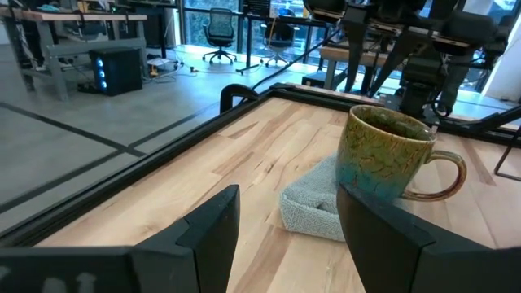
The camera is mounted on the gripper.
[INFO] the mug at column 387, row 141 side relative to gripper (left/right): right
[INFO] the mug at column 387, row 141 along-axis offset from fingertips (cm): 17
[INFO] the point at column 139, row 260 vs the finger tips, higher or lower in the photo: lower
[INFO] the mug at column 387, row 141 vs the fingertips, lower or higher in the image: higher
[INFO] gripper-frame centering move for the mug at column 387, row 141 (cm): 12 right, 3 down
